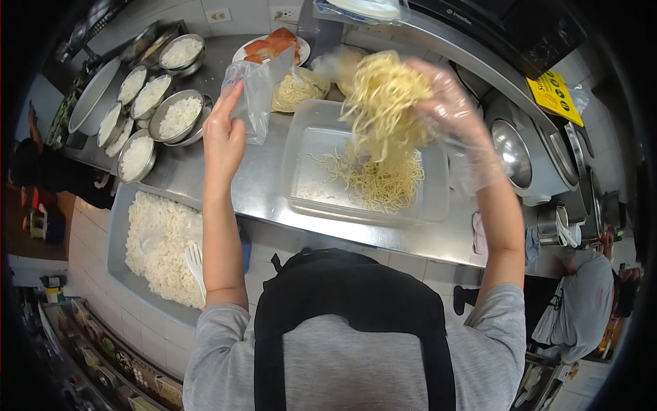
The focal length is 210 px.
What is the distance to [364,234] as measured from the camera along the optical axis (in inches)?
19.17

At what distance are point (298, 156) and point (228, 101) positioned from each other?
0.957ft

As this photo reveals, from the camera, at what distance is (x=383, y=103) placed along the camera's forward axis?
0.207m

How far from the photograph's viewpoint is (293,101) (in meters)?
0.468

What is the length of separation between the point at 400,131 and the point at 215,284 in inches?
14.21

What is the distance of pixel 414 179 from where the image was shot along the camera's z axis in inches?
20.21

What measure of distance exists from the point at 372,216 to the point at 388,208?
0.044 metres

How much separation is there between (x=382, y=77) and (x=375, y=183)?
1.032 ft

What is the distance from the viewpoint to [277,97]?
47.1 cm

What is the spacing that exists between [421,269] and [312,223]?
1.086 metres

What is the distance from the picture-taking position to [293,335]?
188mm

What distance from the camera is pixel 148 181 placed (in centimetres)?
44.8

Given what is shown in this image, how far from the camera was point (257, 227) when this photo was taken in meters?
1.226

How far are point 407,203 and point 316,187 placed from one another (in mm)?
229

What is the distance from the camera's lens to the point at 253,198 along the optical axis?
1.557 feet

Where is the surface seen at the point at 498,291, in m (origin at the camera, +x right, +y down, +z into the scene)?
(0.220, 0.101, 0.193)

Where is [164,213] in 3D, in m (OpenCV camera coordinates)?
(-0.600, 0.001, 0.599)

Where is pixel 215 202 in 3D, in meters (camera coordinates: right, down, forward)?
(-0.146, -0.014, 0.245)
